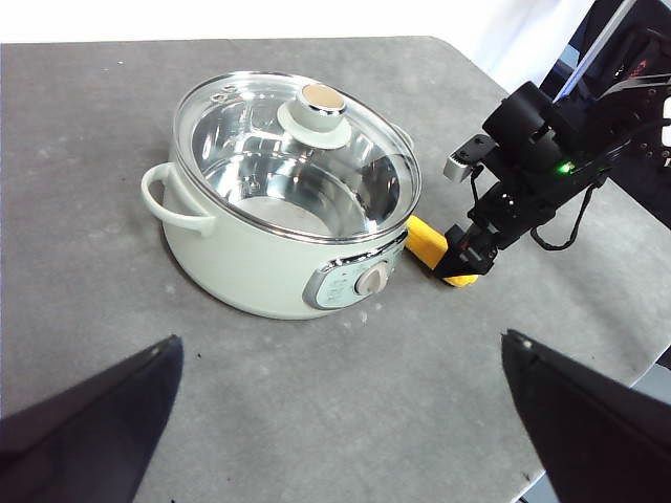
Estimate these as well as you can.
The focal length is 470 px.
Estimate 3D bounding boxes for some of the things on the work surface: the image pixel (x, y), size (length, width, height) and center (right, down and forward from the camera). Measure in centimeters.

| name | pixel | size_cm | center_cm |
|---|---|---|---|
| white electric cooking pot | [279, 195] | [23.5, 23.1, 19.3] | [-4.3, -6.8, 48.0] |

